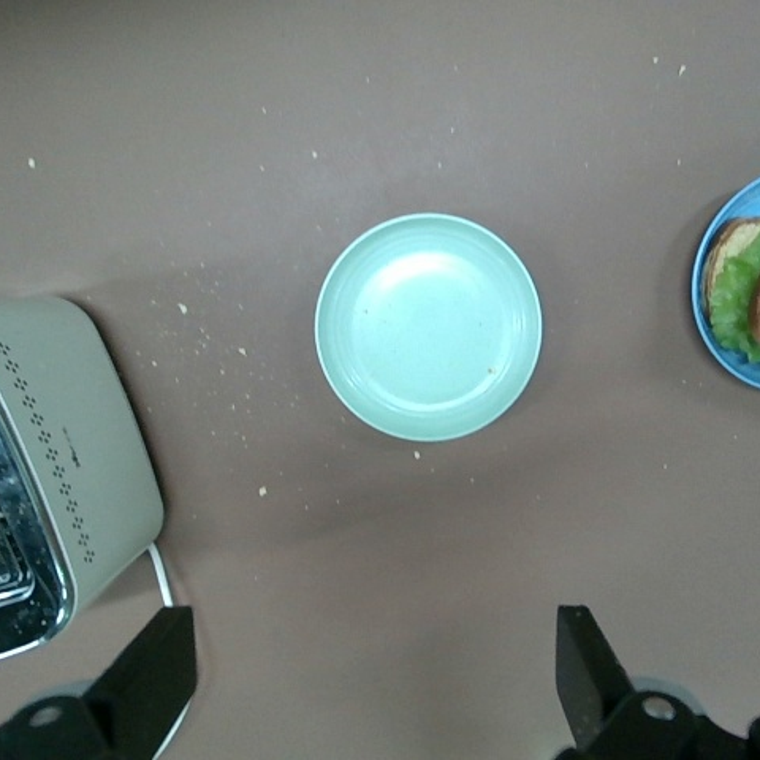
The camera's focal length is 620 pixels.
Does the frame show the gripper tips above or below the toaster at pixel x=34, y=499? below
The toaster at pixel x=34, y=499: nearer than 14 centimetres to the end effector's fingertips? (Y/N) N
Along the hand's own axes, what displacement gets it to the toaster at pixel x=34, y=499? left: 24.1 centimetres, down: 3.2 centimetres, forward: 23.2 centimetres
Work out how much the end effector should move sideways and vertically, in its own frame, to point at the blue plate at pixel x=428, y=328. right: 2.0 centimetres, up: 8.0 centimetres
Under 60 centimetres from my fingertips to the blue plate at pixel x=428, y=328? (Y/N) Y
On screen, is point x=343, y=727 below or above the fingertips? below
